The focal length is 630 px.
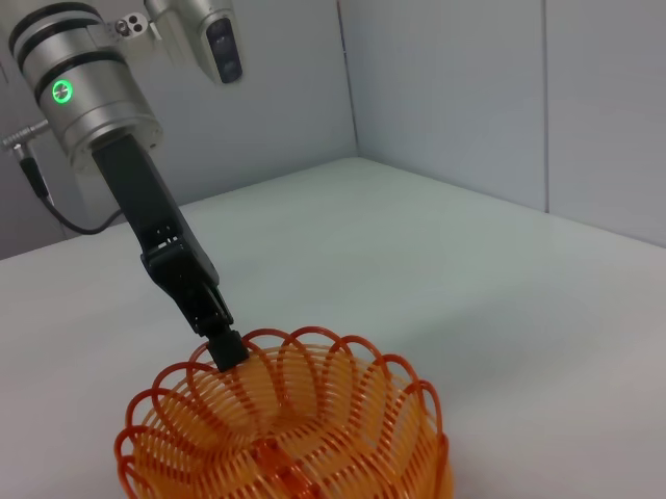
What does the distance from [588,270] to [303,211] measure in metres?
0.366

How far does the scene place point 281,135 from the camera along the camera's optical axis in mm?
922

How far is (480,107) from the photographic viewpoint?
67.7cm

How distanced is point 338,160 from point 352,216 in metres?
0.263

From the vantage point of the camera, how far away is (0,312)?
65.0cm

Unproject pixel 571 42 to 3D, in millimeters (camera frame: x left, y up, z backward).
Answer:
(-198, 178, -543)

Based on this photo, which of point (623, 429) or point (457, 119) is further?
point (457, 119)

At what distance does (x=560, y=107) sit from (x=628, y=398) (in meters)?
0.306

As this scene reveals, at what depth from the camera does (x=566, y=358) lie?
0.407 m

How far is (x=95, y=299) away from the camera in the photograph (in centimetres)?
64.2

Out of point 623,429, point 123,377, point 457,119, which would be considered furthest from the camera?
point 457,119

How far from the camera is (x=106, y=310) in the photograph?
61.3 cm

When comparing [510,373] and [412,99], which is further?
[412,99]

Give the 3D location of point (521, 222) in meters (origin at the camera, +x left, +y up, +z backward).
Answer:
(-0.182, 0.028, -0.633)

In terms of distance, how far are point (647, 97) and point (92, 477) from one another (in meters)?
0.481

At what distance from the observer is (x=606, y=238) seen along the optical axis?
1.862 feet

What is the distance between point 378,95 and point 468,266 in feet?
1.286

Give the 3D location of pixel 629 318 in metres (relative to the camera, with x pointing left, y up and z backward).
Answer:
(-0.199, -0.047, -0.437)

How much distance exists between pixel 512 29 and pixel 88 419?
1.628 feet

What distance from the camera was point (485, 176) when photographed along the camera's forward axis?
70.7 centimetres

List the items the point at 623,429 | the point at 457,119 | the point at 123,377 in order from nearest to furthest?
the point at 623,429 < the point at 123,377 < the point at 457,119

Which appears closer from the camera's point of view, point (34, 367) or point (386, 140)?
point (34, 367)

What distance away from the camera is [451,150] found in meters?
0.750
